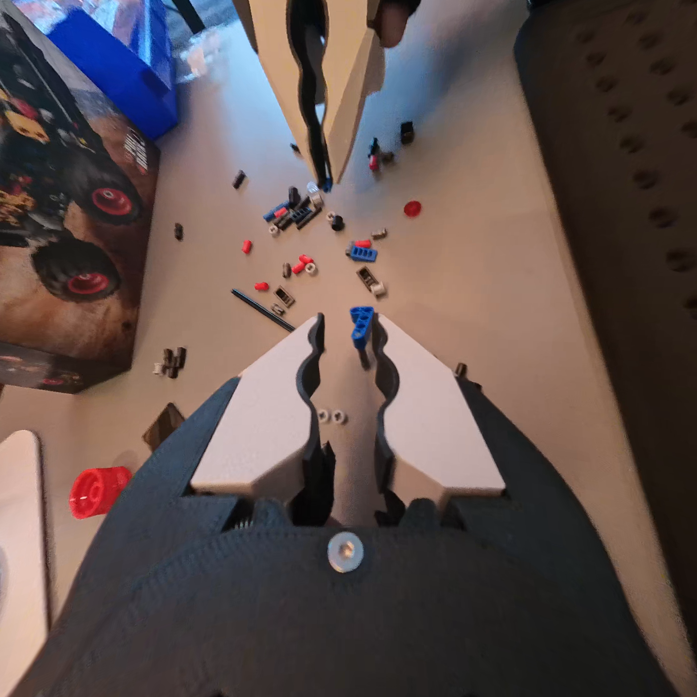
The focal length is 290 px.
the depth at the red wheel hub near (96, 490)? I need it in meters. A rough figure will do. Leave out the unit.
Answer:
0.20
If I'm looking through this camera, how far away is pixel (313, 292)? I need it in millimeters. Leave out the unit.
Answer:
203
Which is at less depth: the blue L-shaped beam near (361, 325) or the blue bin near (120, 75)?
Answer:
blue L-shaped beam
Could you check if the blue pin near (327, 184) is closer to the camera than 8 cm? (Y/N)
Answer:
N
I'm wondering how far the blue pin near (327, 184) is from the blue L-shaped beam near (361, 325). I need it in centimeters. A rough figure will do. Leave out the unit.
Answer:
9
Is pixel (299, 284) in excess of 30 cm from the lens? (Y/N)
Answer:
N
